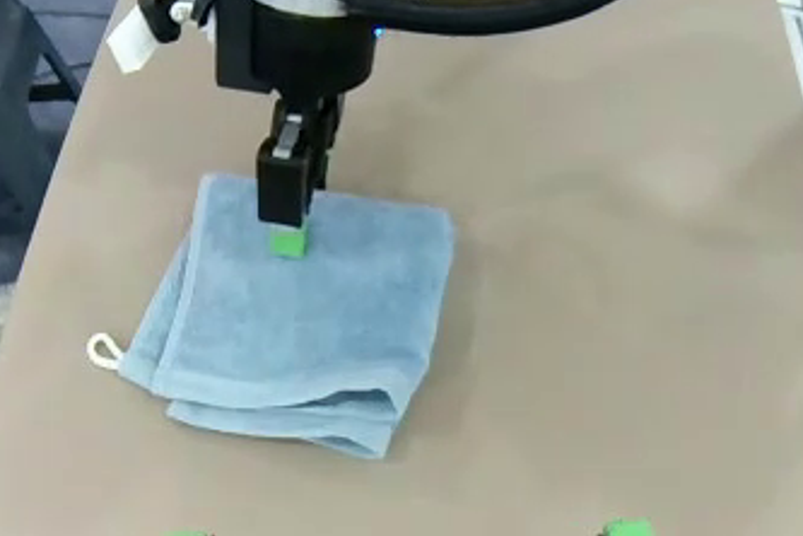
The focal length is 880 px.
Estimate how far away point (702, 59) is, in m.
0.69
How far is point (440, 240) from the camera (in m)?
0.59
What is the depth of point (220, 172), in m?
0.63
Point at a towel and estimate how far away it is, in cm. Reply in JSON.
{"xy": [261, 344], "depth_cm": 56.8}
